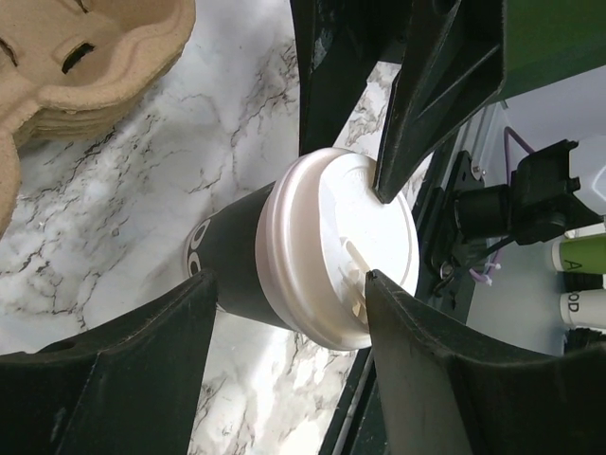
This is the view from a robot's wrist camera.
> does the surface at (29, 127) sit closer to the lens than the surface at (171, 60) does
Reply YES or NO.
YES.
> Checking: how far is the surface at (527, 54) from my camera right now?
361 mm.
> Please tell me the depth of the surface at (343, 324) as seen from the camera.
140 mm.
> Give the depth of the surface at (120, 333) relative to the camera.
83 mm.
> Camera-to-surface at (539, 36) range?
348 mm.
